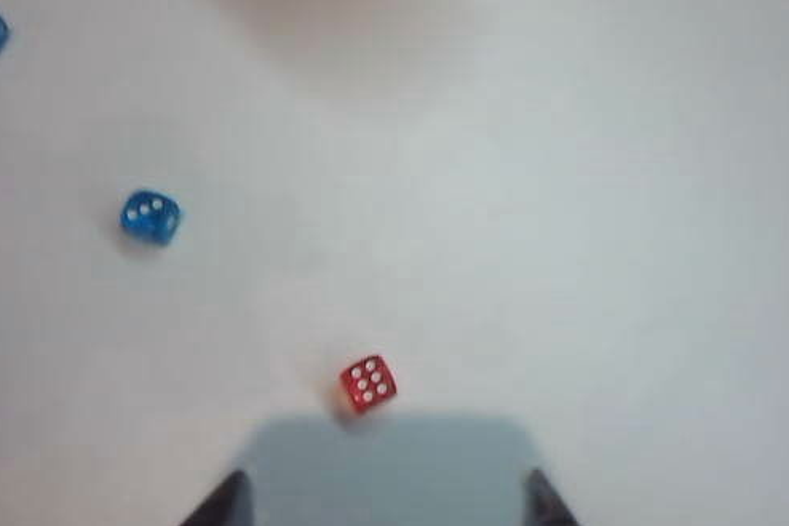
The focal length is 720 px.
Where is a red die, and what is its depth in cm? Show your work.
Pixel: (364, 384)
Endpoints: (356, 361), (378, 406)
Size in pixels = √((378 − 356)² + (406 − 361)²) = 50 px
Actual size ≈ 1.2 cm
Depth = focal length × actual size / size in pixels = 720 × 1.2 / 50 = 17.3 cm
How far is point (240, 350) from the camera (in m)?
0.194
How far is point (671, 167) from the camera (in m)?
0.240
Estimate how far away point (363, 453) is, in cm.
18.8
